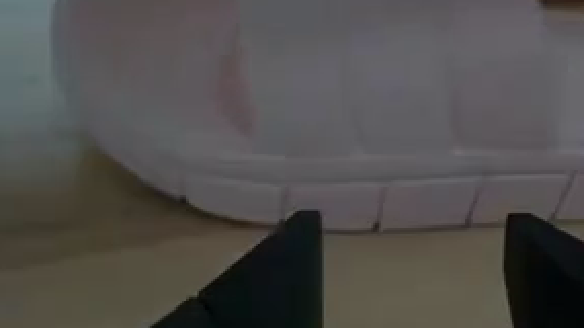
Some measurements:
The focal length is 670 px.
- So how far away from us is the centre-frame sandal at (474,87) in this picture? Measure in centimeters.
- About 15.3 centimeters.
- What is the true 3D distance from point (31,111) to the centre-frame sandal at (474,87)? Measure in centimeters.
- About 13.4 centimeters.
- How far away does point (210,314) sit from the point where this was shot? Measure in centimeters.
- About 7.2 centimeters.
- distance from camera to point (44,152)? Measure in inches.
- About 7.6 inches.
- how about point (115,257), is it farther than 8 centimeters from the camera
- Yes.
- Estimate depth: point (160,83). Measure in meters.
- About 0.181 meters.
